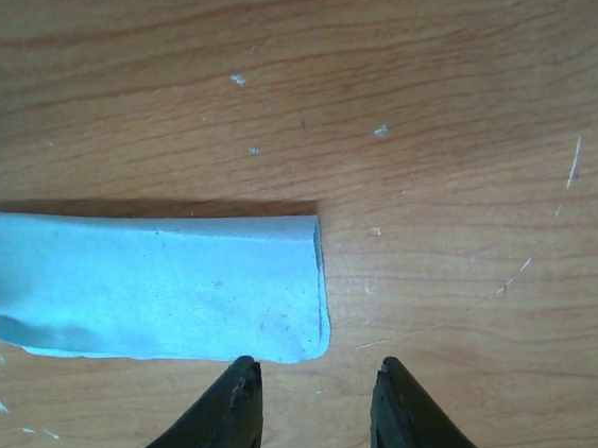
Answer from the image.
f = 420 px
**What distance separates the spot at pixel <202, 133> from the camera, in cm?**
14.1

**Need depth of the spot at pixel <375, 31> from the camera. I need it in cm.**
12.2

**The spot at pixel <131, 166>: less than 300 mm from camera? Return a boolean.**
True

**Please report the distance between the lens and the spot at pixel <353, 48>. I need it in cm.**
12.5

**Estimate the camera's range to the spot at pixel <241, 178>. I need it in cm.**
14.5

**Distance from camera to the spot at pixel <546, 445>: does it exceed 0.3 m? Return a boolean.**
False

